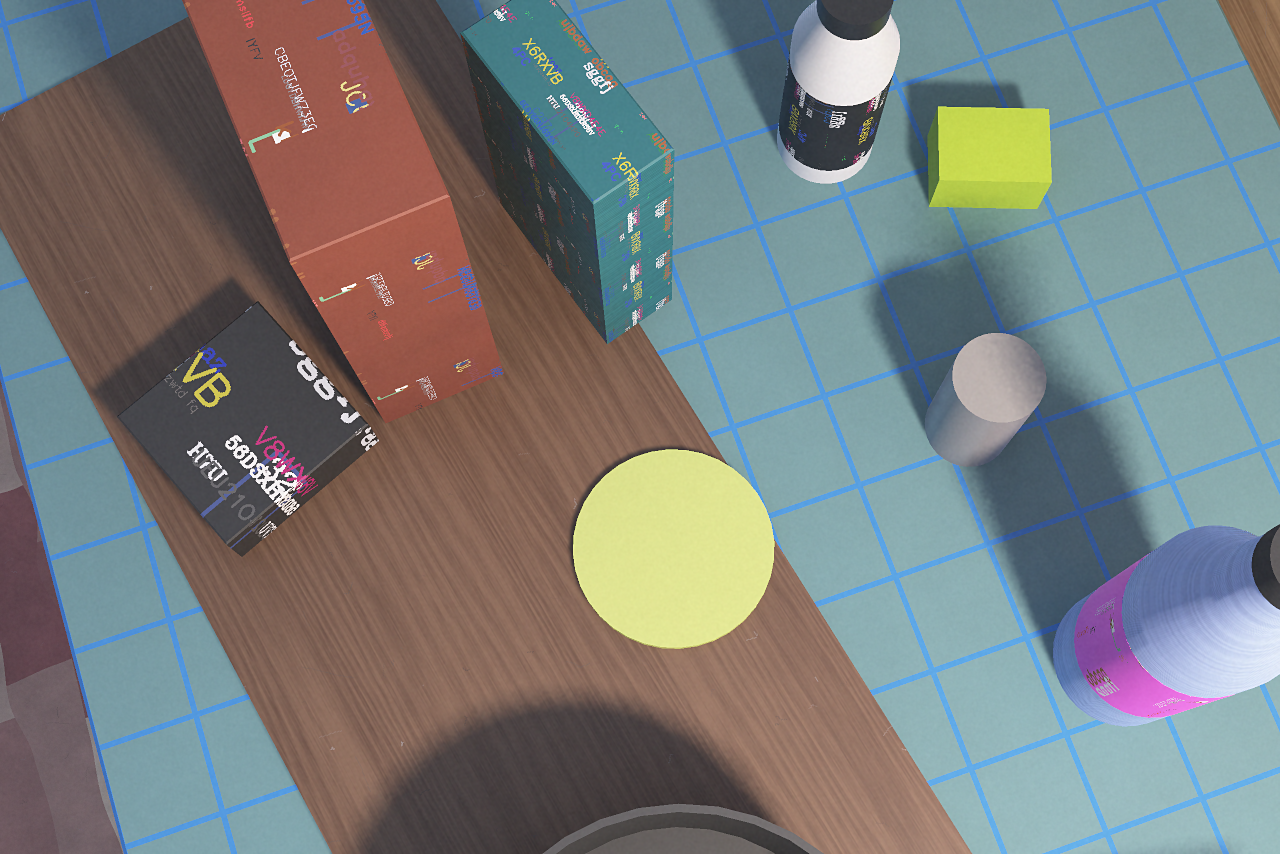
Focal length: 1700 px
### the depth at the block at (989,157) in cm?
about 77.1 cm

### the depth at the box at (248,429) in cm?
about 74.1 cm

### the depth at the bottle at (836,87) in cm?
about 70.8 cm

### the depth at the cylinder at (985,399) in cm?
about 69.5 cm

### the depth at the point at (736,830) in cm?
about 68.5 cm

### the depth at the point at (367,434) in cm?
about 75.1 cm

